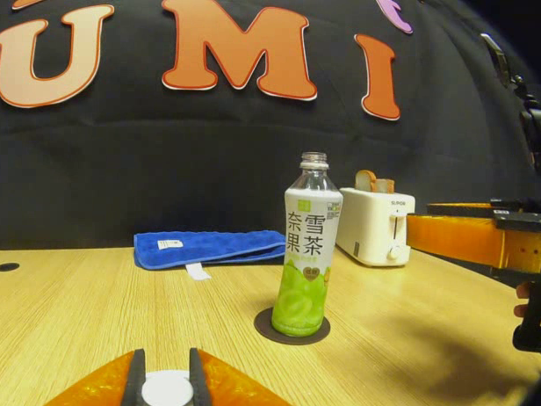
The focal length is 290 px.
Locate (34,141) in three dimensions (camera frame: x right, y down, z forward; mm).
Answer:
(-492, -181, 444)

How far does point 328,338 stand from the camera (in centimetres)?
30.6

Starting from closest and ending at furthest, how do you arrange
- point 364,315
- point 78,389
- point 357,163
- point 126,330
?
point 78,389
point 126,330
point 364,315
point 357,163

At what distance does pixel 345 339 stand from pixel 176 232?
1.547 ft

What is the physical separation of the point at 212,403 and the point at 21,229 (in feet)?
2.209

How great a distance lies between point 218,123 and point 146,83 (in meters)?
0.193

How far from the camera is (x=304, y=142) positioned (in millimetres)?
657

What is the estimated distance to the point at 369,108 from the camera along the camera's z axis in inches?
27.14

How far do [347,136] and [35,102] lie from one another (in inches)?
29.25

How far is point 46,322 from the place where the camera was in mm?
240

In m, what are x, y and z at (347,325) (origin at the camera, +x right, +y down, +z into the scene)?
(0.117, 0.175, 0.340)

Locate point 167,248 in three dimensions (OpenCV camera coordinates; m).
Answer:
(-0.211, 0.106, 0.542)

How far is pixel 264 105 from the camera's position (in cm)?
61.6

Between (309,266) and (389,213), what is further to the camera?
(389,213)

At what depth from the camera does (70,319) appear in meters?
0.266

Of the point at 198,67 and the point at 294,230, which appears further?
the point at 198,67

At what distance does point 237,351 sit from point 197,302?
139 mm

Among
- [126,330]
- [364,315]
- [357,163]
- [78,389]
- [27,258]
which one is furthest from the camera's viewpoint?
[357,163]

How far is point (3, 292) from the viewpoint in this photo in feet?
0.908

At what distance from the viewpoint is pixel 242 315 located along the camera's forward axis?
35.7cm

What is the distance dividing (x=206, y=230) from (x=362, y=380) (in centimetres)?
52.1

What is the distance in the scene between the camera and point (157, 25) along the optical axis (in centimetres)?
51.3

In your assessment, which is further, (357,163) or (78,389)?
(357,163)
